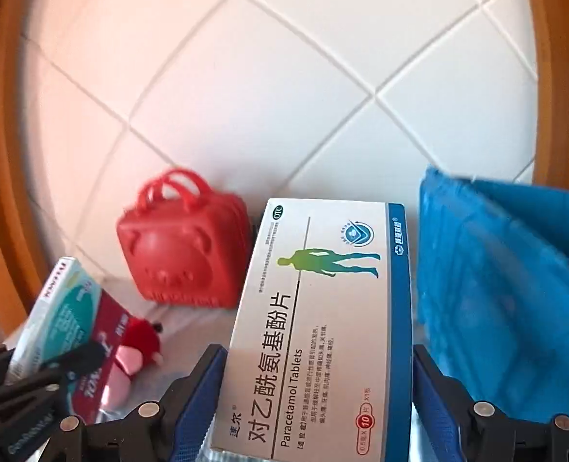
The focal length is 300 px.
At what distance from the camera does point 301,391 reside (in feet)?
0.30

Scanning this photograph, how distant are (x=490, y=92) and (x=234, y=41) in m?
0.60

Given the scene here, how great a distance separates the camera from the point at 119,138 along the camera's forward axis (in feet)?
2.14

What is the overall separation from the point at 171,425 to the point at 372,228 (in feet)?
0.36

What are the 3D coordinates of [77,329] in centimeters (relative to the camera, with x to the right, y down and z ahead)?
(-13.0, 5.5, 14.5)

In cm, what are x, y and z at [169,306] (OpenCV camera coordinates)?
(-27.1, 16.8, 64.6)

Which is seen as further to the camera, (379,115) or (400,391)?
(379,115)

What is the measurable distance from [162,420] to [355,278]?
8.6cm

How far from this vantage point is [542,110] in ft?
1.54

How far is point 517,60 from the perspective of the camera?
495mm

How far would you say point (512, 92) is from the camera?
531 mm

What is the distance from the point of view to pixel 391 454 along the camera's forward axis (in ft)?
0.24

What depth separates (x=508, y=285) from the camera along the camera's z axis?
0.16 m

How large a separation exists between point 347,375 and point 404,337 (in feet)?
0.09

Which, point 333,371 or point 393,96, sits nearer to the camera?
point 333,371

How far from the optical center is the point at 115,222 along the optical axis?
2.405 feet

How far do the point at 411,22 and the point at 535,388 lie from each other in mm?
713

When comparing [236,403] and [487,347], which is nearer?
[236,403]

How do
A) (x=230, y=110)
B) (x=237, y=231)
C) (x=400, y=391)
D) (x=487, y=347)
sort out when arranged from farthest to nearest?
(x=230, y=110) → (x=237, y=231) → (x=487, y=347) → (x=400, y=391)

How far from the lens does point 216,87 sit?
604 mm

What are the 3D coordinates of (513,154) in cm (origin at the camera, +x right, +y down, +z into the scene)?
(57.8, -22.1, 58.8)

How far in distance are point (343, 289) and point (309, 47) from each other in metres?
0.62

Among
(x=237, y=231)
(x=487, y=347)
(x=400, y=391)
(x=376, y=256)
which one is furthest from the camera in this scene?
(x=237, y=231)
